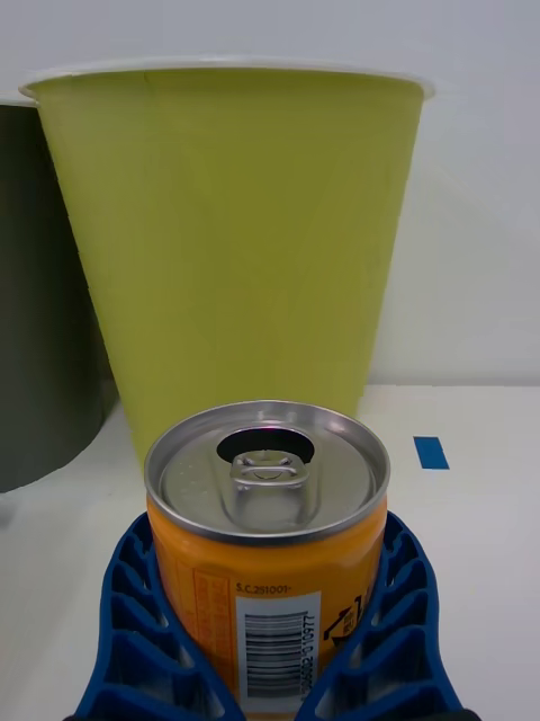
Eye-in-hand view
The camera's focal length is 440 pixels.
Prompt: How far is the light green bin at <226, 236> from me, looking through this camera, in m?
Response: About 0.18 meters

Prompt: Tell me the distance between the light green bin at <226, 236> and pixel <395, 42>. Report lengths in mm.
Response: About 224 millimeters

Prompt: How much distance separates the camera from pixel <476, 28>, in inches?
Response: About 11 inches

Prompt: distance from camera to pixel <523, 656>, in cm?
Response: About 19 centimeters

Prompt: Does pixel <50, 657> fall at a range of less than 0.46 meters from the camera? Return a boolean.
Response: True

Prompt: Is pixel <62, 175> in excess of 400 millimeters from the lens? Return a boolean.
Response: False

